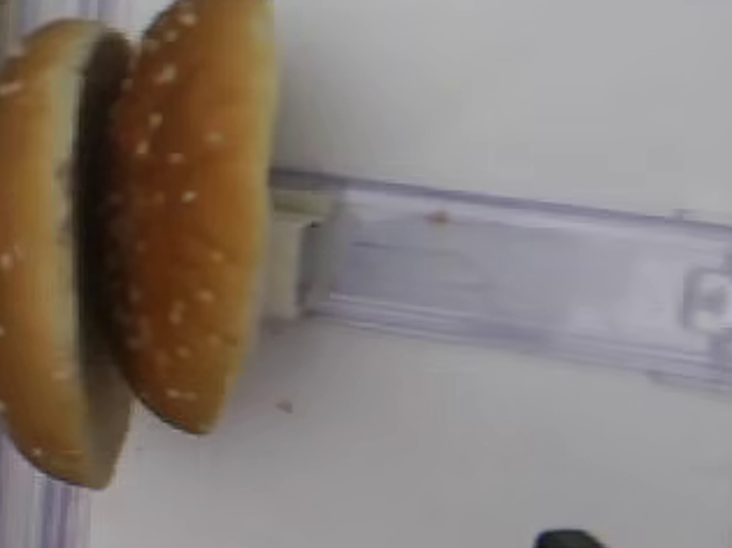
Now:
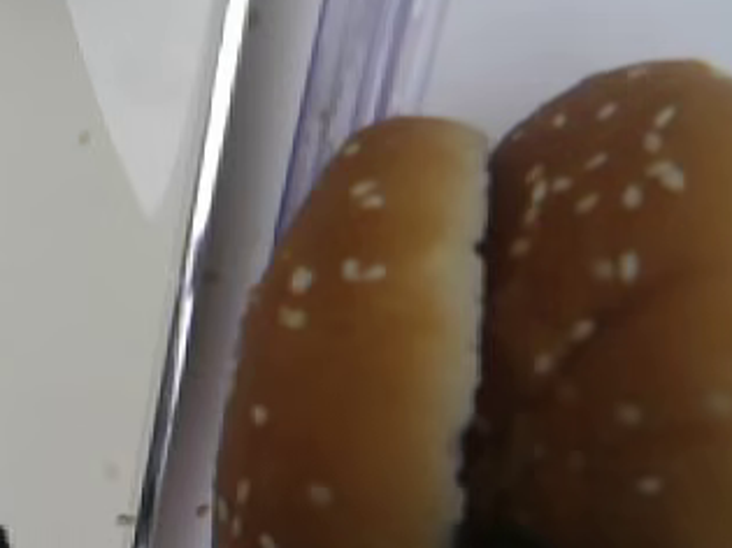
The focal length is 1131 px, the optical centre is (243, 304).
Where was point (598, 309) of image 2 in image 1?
[161, 105]
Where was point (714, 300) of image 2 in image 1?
[210, 82]
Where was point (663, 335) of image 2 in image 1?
[187, 108]
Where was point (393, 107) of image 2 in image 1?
hidden
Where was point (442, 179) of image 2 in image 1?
[63, 37]
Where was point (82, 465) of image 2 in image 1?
out of view
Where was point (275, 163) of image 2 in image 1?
hidden
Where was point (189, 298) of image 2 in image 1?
out of view
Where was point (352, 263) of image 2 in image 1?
[5, 86]
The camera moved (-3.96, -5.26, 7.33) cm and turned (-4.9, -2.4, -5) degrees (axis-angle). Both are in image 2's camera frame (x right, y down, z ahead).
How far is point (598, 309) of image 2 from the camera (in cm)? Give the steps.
In image 1: (161, 105)
Lens distortion: small
With the camera's turn undone = (161, 105) rotated by (4.9, 2.4, 5) degrees = (230, 0)
Shift in x = 230 - 598 = -368 px
Pixels from centre = 230 - 243 = -13 px
Depth = (focal length * move right - pixels from centre * move ahead) / shift = (1131 * (-3.96) - (-13) * 7.33) / (-368) = (-4478.76 - (-95.29)) / (-368) = -4383.47 / (-368) = 11.9 cm
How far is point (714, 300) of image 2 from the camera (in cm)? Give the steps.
In image 1: (210, 82)
Lens distortion: small
With the camera's turn undone = (210, 82) rotated by (4.9, 2.4, 5) degrees = (281, -20)
Shift in x = 281 - 714 = -433 px
Pixels from centre = 281 - 243 = 38 px
Depth = (focal length * move right - pixels from centre * move ahead) / shift = (1131 * (-3.96) - 38 * 7.33) / (-433) = (-4478.76 - 278.54) / (-433) = -4757.3 / (-433) = 11.0 cm
